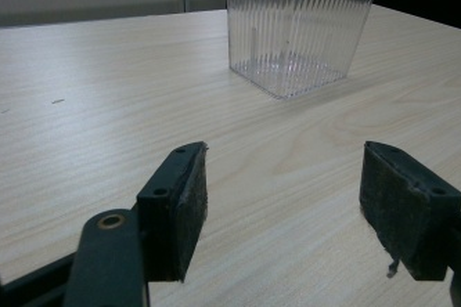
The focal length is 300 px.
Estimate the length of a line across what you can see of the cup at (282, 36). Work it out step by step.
Actual size: about 12.2 cm
Opposite edges: (229, 36), (360, 36)
Size in the image = 360 - 229 = 131 px
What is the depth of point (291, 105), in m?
0.253
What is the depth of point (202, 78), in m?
0.281
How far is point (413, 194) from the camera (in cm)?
7.4
